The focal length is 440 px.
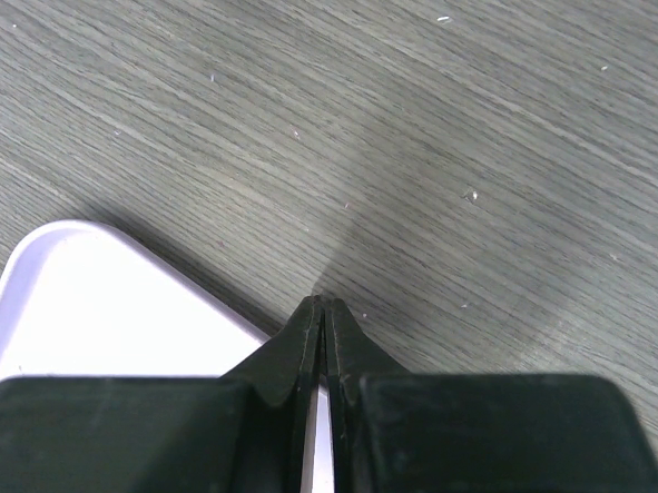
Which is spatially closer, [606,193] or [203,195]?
[606,193]

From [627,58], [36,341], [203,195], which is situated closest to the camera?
[627,58]

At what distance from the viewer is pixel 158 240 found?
0.163m

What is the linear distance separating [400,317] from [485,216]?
4.3 cm

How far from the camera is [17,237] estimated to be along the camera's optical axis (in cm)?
17.8

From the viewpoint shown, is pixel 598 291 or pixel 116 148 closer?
pixel 598 291

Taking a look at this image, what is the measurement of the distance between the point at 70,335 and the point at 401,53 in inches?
6.49

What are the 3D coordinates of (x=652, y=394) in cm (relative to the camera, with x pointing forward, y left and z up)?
(13.2, -9.9, -4.5)

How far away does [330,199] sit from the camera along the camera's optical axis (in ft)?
0.482

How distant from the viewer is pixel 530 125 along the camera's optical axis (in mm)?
130

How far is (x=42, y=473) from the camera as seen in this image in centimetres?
2.9

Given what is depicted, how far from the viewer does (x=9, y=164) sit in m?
0.174

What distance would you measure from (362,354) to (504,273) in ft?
0.221

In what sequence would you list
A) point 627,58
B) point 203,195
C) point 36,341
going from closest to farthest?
point 627,58 < point 203,195 < point 36,341

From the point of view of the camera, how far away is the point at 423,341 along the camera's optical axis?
5.73 inches

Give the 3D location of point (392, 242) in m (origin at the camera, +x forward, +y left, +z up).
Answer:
(0.144, -0.021, 0.001)

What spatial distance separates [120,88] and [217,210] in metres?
0.058

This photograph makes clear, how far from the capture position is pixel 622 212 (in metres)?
0.128

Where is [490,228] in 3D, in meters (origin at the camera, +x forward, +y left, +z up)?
(0.137, -0.050, 0.006)

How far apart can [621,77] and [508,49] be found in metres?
0.032

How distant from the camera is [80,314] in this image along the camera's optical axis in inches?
6.84

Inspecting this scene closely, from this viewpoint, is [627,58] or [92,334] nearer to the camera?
[627,58]

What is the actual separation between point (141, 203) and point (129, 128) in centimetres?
2.7
